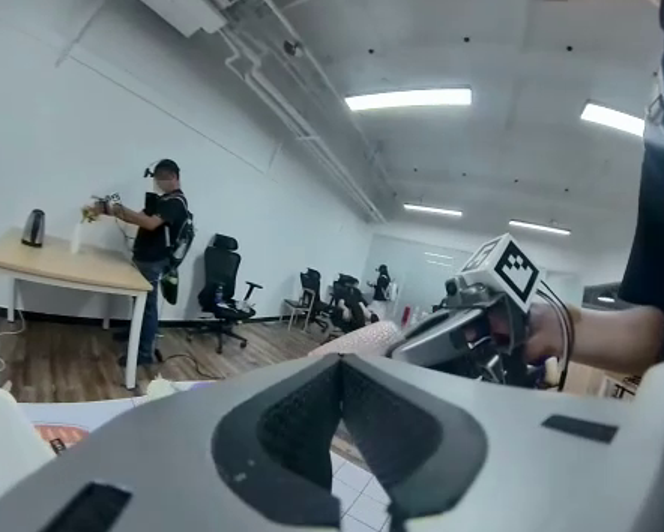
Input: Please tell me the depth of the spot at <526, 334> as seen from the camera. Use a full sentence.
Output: Measured from the camera, the spot at <526, 334> is 0.19 m away.
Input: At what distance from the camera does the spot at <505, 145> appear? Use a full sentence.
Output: The spot at <505, 145> has a depth from the camera of 2.79 m.
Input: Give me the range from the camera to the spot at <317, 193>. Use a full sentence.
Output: From where the picture was taken, the spot at <317, 193> is about 4.00 m away.
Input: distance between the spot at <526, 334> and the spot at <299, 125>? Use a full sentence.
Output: The distance of the spot at <526, 334> from the spot at <299, 125> is about 3.10 m.
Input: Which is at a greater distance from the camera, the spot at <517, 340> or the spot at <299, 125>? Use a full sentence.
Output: Of the pair the spot at <517, 340> and the spot at <299, 125>, the one farther out is the spot at <299, 125>.
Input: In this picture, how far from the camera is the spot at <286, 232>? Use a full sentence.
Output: The spot at <286, 232> lies at roughly 3.55 m from the camera.
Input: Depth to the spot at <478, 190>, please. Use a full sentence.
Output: The distance between the camera and the spot at <478, 190> comes out to 4.38 m.
